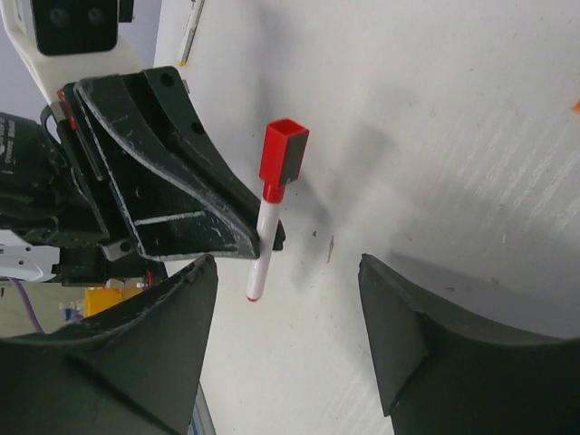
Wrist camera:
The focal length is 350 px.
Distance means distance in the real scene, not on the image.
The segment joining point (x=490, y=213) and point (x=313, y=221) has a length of 0.10 metres.
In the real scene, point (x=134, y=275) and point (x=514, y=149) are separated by 0.55 metres, point to point.
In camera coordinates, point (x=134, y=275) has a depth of 0.55 metres.
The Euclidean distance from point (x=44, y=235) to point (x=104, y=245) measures 0.13 metres.
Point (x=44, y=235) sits 0.29 metres from the camera.
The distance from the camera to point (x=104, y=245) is 0.20 metres.
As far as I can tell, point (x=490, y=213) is 0.12 metres from the camera.
